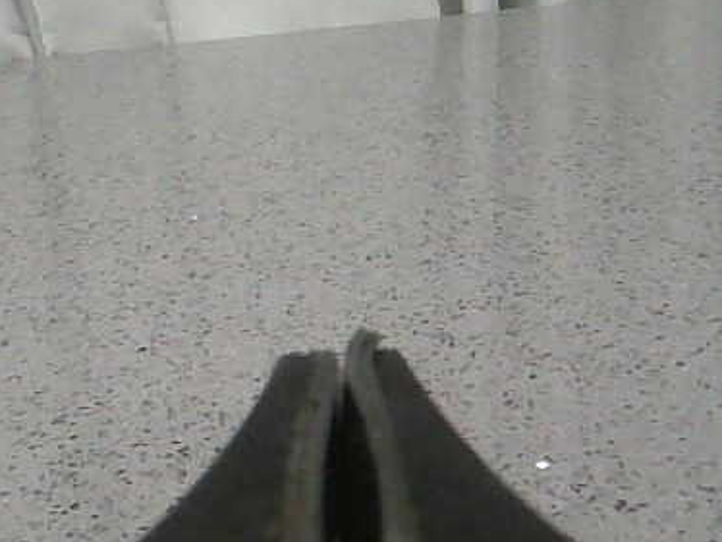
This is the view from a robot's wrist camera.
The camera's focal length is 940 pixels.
1. For my depth test, please say which of the spot at pixel (543,411) and the spot at pixel (444,224) is the farther object.
The spot at pixel (444,224).
2. Find the distance between the spot at pixel (101,527) and the spot at pixel (296,415).
15.0 cm.
3. Tell me which of the spot at pixel (414,197) and the spot at pixel (51,37) sits nearer to the lens.
The spot at pixel (414,197).
4. Taking depth into account, what's the distance between the spot at pixel (242,274) and the spot at pixel (414,197)?
8.7 cm.
5. Along the camera's viewing axis, how much farther is the spot at pixel (242,274) than the spot at pixel (296,415)?
24.1 cm.
6. Give an estimate of the distance between the spot at pixel (51,37) and the spot at pixel (543,411).
51.4 cm.
